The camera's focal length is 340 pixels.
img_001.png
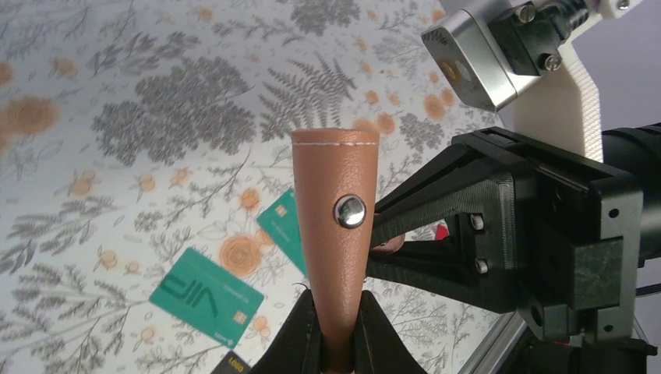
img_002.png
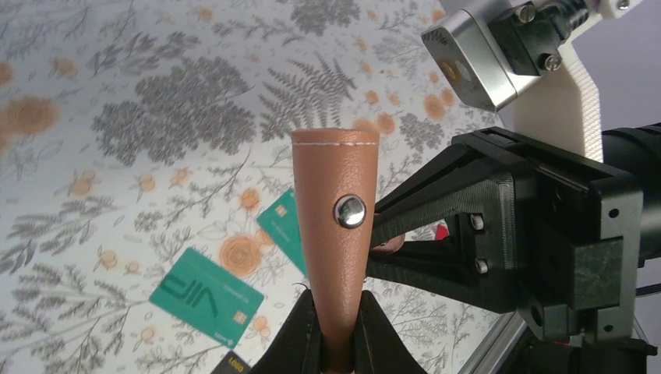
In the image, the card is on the left.
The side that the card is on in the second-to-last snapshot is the left.
